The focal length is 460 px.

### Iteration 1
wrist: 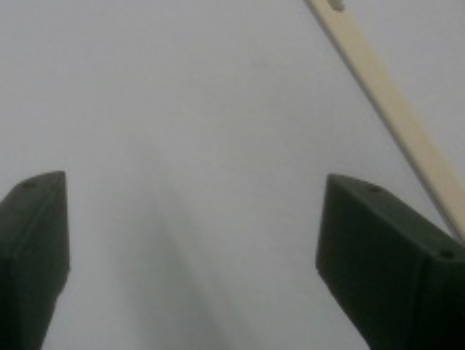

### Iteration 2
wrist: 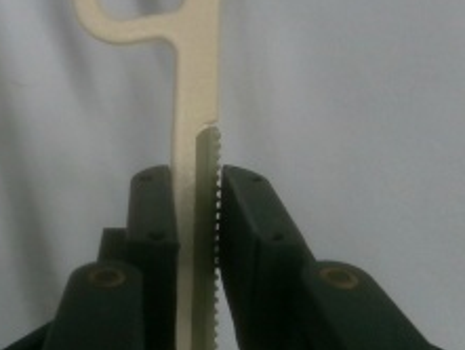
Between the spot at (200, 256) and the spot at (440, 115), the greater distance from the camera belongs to the spot at (440, 115).
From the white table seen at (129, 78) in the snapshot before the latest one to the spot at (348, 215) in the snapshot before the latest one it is 11.6 centimetres.
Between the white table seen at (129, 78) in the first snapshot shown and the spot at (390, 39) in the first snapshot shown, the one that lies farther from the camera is the spot at (390, 39) in the first snapshot shown.
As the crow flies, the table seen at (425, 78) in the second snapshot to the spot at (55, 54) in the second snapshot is 12.1 centimetres.
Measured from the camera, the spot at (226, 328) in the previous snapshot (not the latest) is 15.6 centimetres away.
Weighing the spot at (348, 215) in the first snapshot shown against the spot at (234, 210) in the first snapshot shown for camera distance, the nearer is the spot at (348, 215) in the first snapshot shown.
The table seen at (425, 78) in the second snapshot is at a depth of 16.4 centimetres.
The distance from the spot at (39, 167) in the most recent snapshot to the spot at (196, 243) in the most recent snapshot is 7.3 centimetres.
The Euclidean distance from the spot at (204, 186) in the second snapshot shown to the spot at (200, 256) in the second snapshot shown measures 1.4 centimetres.
